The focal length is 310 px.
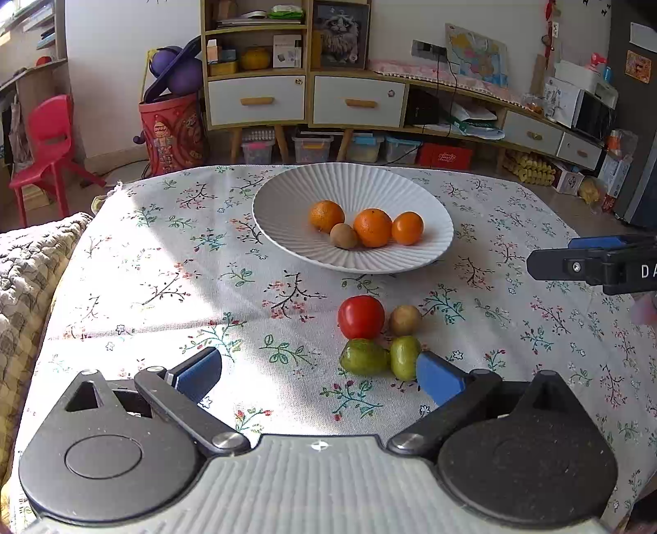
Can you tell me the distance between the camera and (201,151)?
3.787 feet

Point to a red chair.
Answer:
(49, 143)

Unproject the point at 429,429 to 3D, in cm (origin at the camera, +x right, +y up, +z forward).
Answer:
(2.6, -3.6, 6.4)

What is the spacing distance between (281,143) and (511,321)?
1.14 m

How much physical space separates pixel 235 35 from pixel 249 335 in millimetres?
1271

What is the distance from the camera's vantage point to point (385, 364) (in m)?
0.21

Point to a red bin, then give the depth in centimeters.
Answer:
(172, 131), 99.5 centimeters

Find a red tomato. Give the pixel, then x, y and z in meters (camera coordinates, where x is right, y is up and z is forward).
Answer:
[360,316], at (0.031, -0.026, 0.227)

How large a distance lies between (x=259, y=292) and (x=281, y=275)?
2.8 centimetres

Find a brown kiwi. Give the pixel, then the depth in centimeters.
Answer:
(343, 236), 29.8 centimeters

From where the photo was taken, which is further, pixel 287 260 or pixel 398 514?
pixel 287 260

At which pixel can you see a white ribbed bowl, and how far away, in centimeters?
(287, 192), 34.4 centimeters

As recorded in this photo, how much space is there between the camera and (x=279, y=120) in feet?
3.48

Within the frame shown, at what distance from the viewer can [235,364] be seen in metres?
0.22

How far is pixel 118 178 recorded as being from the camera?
114.9 cm

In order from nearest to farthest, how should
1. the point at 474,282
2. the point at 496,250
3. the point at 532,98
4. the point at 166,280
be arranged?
the point at 166,280 < the point at 474,282 < the point at 496,250 < the point at 532,98

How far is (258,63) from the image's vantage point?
0.97 m

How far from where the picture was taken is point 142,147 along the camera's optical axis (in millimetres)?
1230

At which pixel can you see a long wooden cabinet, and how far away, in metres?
[349, 98], 1.023 metres

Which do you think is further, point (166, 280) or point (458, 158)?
point (458, 158)

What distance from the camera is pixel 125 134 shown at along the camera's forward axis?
1.18 metres

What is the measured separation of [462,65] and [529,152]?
0.58m

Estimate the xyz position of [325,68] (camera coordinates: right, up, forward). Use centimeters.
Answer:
(2.1, 86.2, 102.6)
